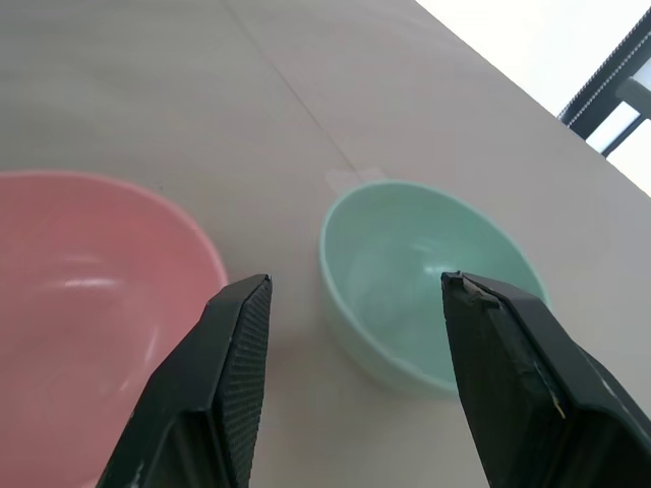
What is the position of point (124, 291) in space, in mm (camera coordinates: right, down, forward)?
(-100, 24, 205)

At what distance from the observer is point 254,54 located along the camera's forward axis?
1.398 feet

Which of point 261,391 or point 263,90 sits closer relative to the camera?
point 261,391

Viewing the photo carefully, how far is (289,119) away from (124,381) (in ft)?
0.861

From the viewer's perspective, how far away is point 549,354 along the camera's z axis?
62mm

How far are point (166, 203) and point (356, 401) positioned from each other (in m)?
0.134

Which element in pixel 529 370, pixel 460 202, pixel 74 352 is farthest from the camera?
pixel 460 202

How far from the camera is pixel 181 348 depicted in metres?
0.067

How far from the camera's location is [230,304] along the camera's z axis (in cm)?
7.6

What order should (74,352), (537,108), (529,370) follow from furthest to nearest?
(537,108)
(74,352)
(529,370)

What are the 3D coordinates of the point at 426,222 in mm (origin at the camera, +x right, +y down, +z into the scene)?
(71, -14, 266)

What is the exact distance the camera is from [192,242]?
184 millimetres

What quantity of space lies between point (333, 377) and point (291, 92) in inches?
11.55

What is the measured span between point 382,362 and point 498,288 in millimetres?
116

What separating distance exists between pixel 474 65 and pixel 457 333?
0.680 meters

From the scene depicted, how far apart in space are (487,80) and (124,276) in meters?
0.616

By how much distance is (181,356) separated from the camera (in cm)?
6.5

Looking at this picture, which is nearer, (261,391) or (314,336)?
(261,391)

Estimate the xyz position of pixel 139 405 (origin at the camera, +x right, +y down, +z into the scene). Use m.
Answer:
(-0.027, 0.024, 0.059)

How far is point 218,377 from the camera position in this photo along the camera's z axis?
0.061 metres

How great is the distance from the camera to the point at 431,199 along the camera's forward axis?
26.0cm

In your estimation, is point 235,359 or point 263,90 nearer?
point 235,359

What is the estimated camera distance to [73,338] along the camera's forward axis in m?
0.186
